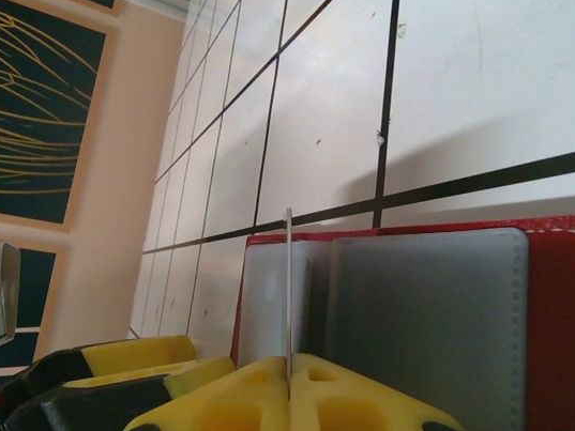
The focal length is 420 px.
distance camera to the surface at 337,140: 6.2 inches
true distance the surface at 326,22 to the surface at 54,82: 22.6 inches
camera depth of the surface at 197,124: 15.8 inches
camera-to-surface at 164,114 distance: 26.4 inches
